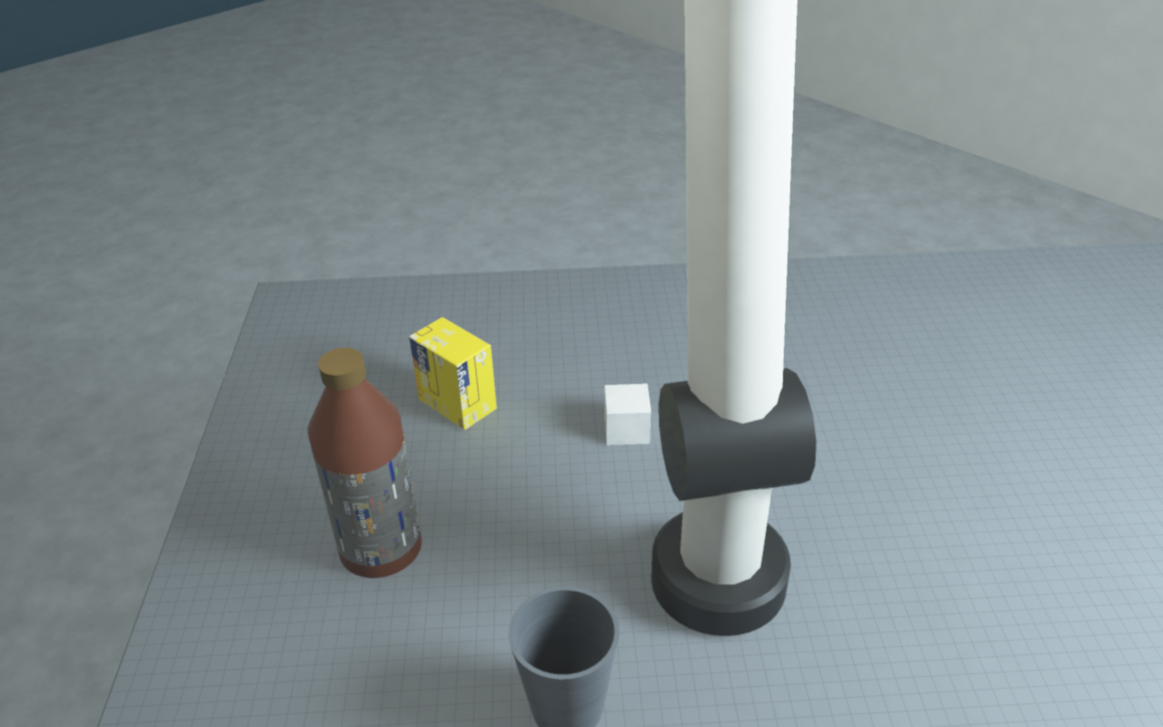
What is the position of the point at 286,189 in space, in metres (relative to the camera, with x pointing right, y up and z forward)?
(-0.800, 0.472, 2.679)

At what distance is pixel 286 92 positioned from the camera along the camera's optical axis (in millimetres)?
3194

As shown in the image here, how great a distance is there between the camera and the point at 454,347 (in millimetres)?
861

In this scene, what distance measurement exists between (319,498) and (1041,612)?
569 millimetres

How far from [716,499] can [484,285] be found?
0.492 meters

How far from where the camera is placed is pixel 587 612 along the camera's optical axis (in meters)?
0.647

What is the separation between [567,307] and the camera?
1035 millimetres

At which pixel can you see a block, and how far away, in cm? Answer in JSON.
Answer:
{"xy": [627, 414], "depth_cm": 84.7}

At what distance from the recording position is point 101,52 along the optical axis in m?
3.500

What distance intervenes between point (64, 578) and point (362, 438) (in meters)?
1.231

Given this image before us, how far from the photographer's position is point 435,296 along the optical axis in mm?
1055

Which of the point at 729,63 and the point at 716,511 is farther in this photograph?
the point at 716,511

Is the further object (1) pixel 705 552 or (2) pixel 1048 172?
(2) pixel 1048 172

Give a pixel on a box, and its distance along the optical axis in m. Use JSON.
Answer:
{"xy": [453, 373], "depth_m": 0.851}

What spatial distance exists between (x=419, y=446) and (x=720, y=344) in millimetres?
369

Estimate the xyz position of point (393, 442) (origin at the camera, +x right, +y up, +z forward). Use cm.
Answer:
(-13.2, -5.5, 69.5)

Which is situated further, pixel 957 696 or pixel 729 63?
pixel 957 696

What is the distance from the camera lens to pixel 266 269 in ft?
7.766

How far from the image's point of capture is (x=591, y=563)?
765 millimetres
